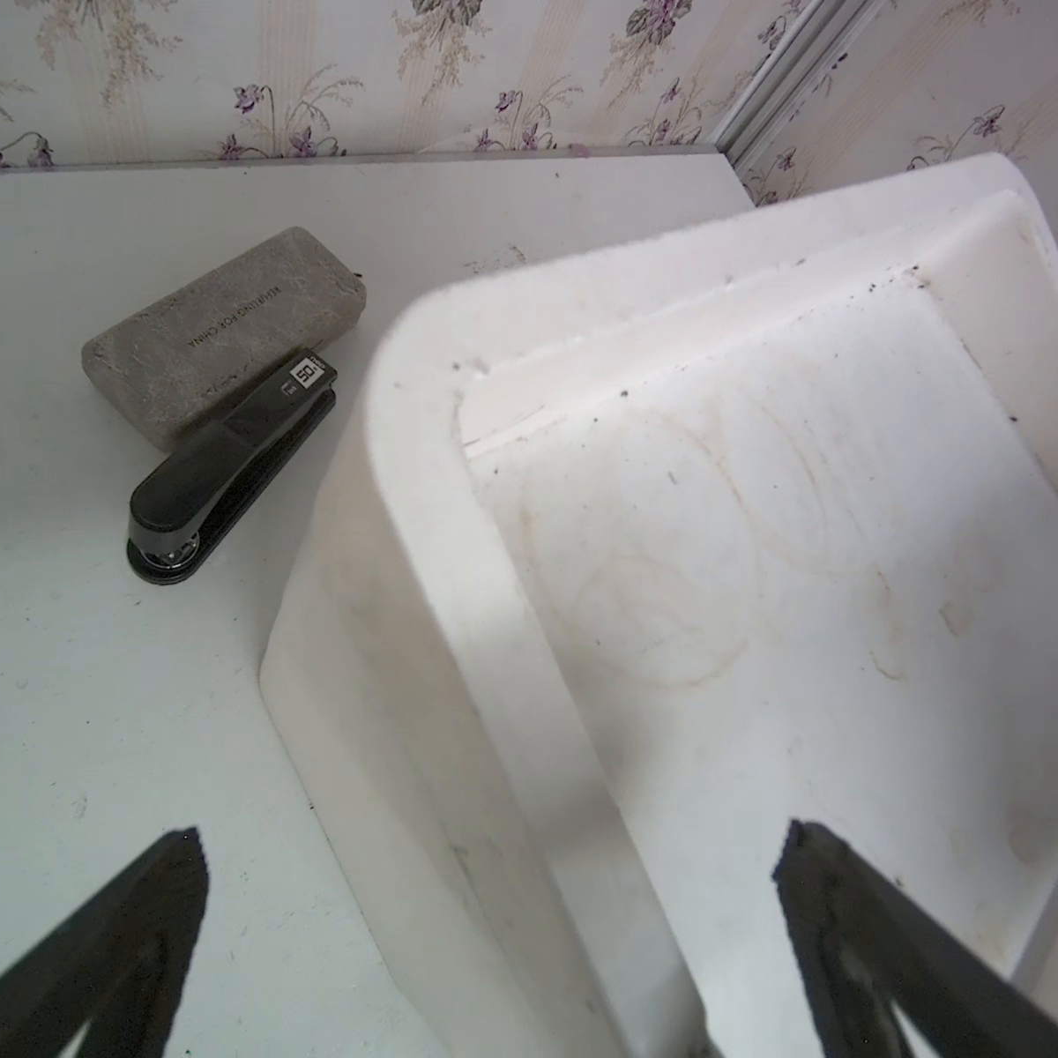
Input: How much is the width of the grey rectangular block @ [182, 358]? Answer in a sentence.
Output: The physical width of the grey rectangular block @ [182, 358] comes out to 6.8cm.
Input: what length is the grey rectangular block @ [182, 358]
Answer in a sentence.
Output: Along its longest axis, the grey rectangular block @ [182, 358] measures 16.0cm.
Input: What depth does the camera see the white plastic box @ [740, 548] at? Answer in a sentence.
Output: The white plastic box @ [740, 548] has a depth from the camera of 15.1cm.
